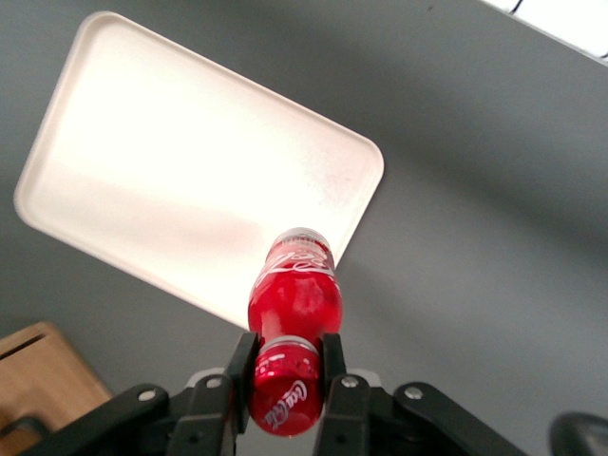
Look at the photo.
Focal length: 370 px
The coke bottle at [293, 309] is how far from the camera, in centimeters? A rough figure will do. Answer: 16
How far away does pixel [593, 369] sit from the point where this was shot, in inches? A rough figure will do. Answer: 18
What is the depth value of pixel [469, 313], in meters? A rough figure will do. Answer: 0.46
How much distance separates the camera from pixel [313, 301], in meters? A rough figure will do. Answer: 0.17
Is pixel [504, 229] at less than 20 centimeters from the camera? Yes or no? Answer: No
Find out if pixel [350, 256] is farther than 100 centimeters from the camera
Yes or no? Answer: No
